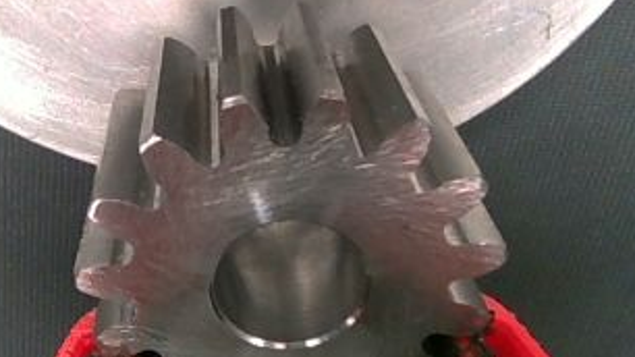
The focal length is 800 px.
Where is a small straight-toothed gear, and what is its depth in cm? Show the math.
Position in the image: (289, 135)
Opposite edges: (98, 176), (487, 271)
Size in pixels = √((487 − 98)² + (271 − 176)²) = 400 px
Real size ≈ 3.7 cm
Depth = focal length × real size / size in pixels = 800 × 3.7 / 400 = 7.4 cm
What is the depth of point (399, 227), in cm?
7.2
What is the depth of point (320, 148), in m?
0.07
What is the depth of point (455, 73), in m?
0.12
